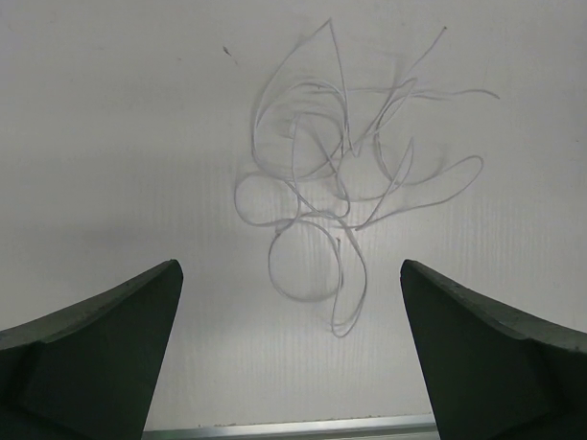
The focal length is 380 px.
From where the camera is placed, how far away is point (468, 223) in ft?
0.983

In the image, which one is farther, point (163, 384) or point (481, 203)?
point (481, 203)

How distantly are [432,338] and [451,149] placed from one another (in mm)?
219

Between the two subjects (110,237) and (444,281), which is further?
(110,237)

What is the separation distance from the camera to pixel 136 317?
0.107 meters

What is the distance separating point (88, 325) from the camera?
8.3 cm

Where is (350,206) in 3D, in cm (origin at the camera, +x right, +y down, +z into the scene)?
(4.3, -1.0, 28.4)

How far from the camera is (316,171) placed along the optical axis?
0.916ft

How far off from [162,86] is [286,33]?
9.7cm

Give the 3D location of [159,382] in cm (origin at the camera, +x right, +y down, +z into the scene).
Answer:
(-9.6, 11.6, 26.6)

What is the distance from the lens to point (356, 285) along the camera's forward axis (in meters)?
0.286

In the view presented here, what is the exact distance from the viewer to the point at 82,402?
8.0 cm

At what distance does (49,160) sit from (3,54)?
0.241 ft

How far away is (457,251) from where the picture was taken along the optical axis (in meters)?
0.299

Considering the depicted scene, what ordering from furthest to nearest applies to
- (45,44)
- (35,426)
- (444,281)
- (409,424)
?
(409,424)
(45,44)
(444,281)
(35,426)

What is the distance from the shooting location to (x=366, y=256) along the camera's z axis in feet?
0.942

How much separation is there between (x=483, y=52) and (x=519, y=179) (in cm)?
10.6

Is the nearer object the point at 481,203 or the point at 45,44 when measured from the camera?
the point at 45,44

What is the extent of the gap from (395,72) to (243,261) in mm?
183

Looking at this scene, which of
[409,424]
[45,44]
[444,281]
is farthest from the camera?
[409,424]

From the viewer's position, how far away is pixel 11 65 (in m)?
0.246

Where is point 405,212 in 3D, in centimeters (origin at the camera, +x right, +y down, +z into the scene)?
(8.6, -0.6, 29.1)

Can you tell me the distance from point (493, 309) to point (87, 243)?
0.251 m
